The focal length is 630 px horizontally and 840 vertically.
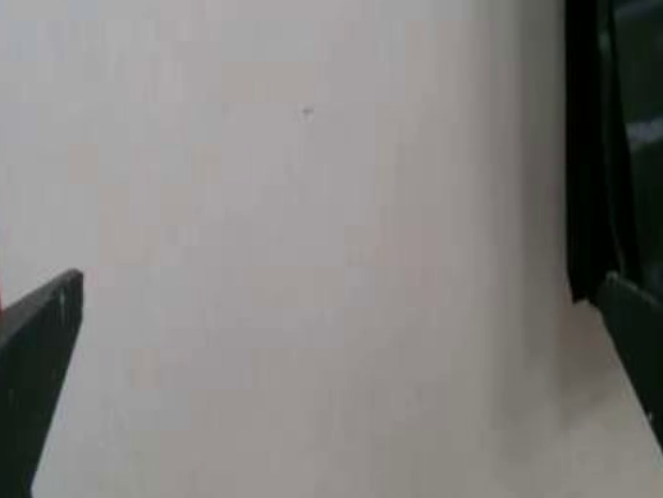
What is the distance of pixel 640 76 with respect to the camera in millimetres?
366

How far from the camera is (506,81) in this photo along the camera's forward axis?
1.406 ft

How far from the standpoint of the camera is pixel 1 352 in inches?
3.55

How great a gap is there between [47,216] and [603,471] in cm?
44.3

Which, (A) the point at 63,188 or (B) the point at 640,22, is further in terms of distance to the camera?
(A) the point at 63,188

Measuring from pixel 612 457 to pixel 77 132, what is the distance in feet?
1.422

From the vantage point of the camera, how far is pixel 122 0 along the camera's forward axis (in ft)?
1.480

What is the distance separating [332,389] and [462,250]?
123 mm

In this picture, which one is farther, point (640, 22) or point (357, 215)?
point (357, 215)

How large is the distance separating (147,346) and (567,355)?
31.3cm

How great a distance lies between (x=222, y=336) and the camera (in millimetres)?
478

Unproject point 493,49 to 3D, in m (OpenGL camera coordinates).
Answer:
(0.106, 0.098, -0.426)

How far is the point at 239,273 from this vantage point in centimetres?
46.9

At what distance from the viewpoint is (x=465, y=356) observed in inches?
18.12

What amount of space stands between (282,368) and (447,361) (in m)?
0.122

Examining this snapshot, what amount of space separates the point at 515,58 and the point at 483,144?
0.150ft

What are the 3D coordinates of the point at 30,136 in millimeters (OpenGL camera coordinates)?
(-235, 66, -476)

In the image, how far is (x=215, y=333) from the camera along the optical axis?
1.569 ft

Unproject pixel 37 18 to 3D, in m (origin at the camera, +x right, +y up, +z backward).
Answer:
(-0.222, 0.130, -0.462)

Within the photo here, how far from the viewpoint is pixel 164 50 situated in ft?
1.484
